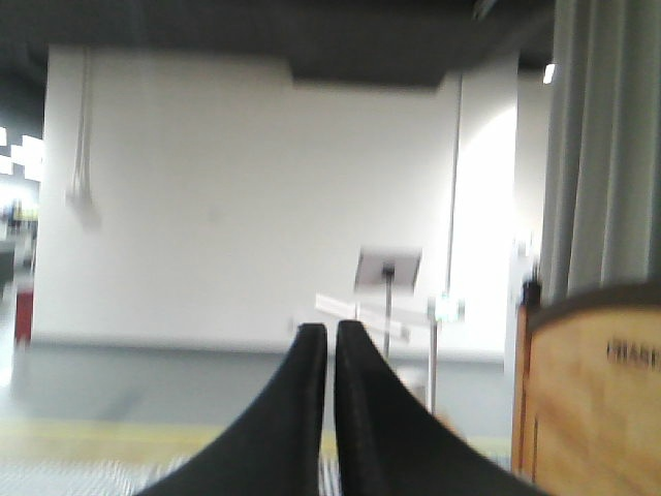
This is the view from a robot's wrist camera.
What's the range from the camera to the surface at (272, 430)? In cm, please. 7.3 cm
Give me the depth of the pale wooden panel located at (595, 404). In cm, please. 119.1 cm
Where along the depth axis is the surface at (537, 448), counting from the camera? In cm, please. 146.9 cm
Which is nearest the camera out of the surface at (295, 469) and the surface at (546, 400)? the surface at (295, 469)
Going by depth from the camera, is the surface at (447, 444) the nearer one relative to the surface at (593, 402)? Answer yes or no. yes
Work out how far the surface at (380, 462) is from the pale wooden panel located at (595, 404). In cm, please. 132.8 cm
